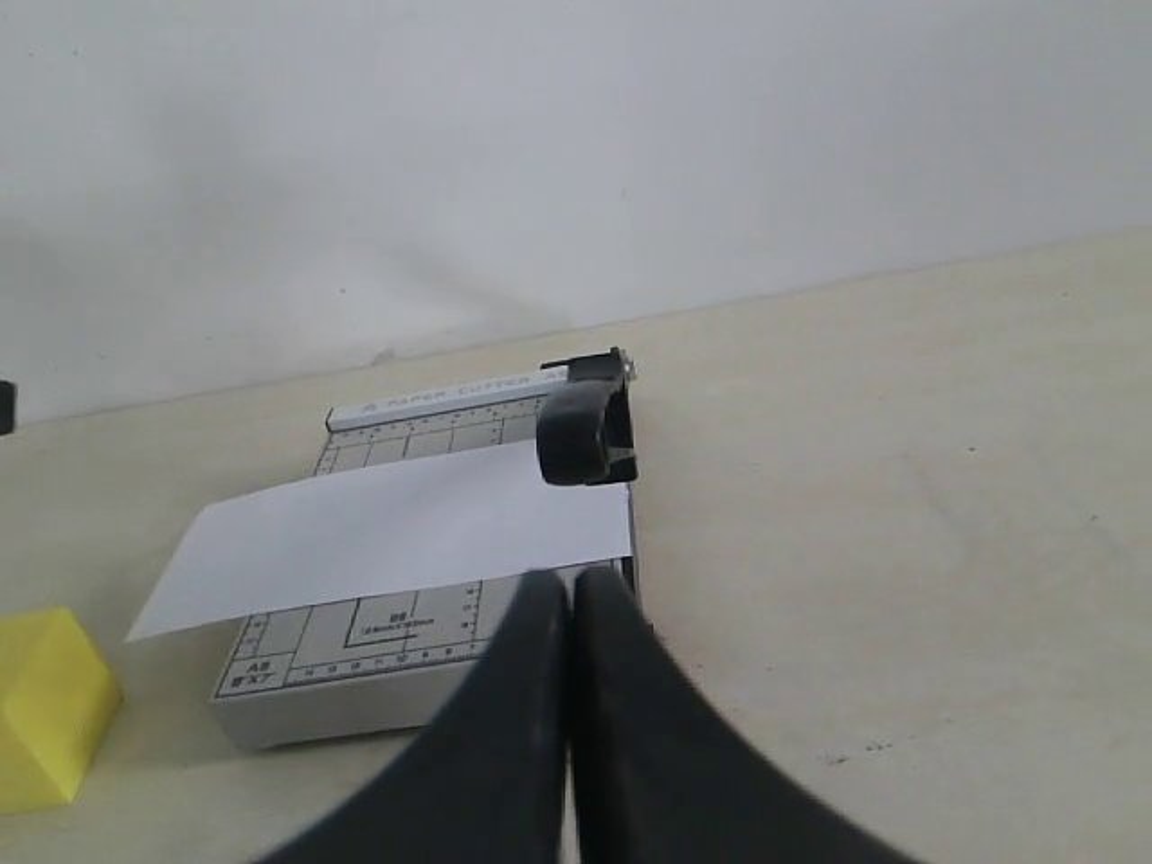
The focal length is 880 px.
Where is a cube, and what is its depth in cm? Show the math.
Location: (62, 697)
Endpoints: (61, 609), (61, 803)
Apparent size = 803 − 609 = 194 px
Physical size ≈ 8.4 cm
Depth = focal length × physical size ÷ apparent size = 880 × 8.4 ÷ 194 = 38.1 cm
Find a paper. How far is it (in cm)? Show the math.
Location: (474, 513)
Endpoints: (167, 567), (627, 489)
Apparent size = √((627 − 167)² + (567 − 489)²) = 467 px
Physical size ≈ 24.9 cm
Depth = focal length × physical size ÷ apparent size = 880 × 24.9 ÷ 467 = 46.9 cm
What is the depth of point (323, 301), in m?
0.685
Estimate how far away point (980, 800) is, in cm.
30.8
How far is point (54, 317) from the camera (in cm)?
69.8
